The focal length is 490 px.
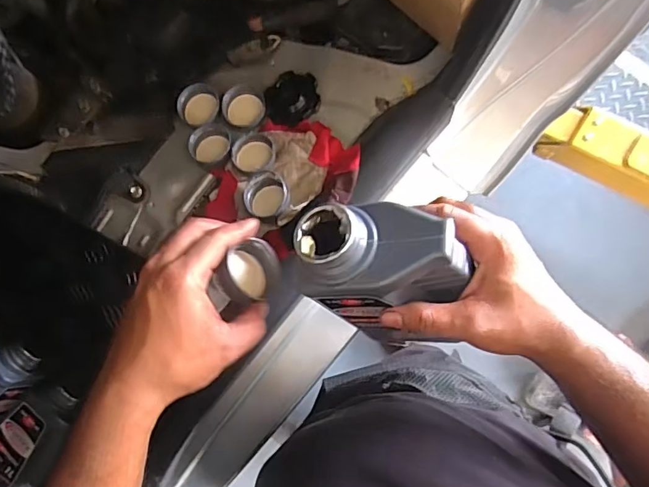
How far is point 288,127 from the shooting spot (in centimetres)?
60.3

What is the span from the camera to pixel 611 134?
122.5 cm

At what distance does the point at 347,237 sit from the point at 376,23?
408 mm

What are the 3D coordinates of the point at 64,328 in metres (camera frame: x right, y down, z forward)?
(-0.351, 0.115, 0.607)

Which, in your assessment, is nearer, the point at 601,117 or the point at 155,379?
the point at 155,379

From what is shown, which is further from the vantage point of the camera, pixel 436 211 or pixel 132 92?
pixel 132 92

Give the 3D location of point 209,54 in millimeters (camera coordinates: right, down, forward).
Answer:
(-146, -227, 628)

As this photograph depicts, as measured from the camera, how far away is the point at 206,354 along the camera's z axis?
1.037 feet

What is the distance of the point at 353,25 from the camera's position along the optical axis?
0.644 metres

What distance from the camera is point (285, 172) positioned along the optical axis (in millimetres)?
576

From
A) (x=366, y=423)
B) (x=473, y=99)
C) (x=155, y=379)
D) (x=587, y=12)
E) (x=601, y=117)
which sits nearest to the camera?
(x=155, y=379)

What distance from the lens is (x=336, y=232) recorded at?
1.080 feet

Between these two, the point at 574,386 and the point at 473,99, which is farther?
the point at 473,99

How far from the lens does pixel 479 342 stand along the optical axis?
354 millimetres

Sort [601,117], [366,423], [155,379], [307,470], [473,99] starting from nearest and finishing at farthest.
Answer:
[155,379]
[307,470]
[366,423]
[473,99]
[601,117]

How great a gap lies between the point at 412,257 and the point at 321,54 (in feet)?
1.250

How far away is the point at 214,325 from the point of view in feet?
1.062

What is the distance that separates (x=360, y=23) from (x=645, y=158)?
2.839 ft

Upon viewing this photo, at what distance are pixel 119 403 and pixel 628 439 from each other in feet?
1.123

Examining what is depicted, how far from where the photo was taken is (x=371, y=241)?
33.7cm

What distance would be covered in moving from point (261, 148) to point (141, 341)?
0.319 metres

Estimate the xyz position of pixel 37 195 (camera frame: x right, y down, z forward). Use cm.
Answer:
(-36.3, -6.0, 58.6)

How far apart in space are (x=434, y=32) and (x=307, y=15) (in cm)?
15.5
